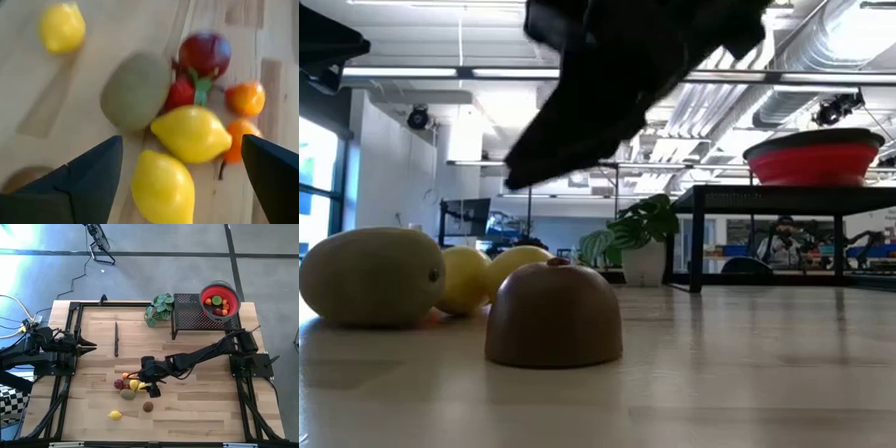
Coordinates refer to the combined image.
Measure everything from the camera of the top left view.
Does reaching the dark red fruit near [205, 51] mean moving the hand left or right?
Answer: right
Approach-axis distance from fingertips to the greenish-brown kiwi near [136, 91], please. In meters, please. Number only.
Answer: 0.071
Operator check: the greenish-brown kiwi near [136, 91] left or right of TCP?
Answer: left
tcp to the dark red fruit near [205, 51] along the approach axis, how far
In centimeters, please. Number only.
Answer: 9.7
